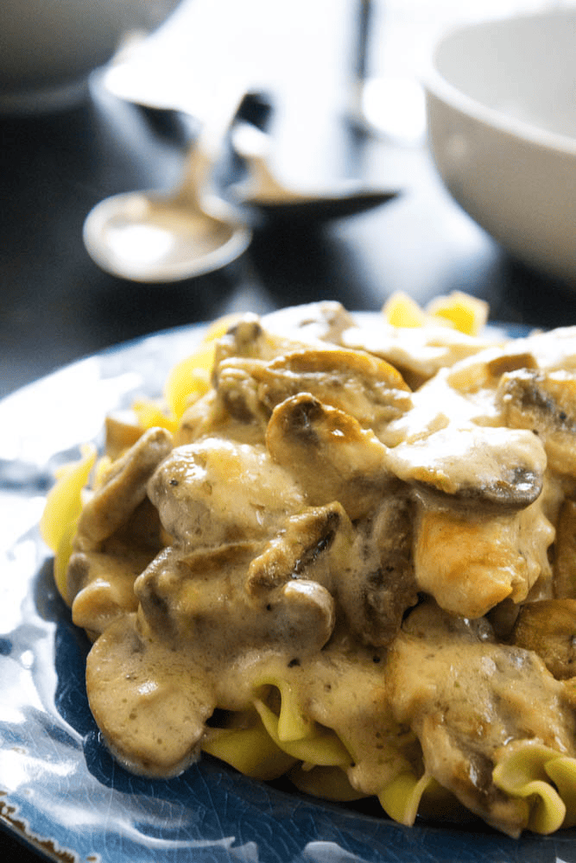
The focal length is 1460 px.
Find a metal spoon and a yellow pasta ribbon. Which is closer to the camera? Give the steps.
Metal spoon: at (173, 219), depth: about 50.6 cm
Yellow pasta ribbon: at (66, 511), depth: about 34.7 cm
Comparison: 34.7 < 50.6
Closer: yellow pasta ribbon
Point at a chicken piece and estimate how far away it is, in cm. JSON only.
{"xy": [229, 606], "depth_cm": 30.3}
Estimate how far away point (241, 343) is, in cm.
33.8
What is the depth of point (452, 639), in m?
0.300
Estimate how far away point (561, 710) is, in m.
0.296
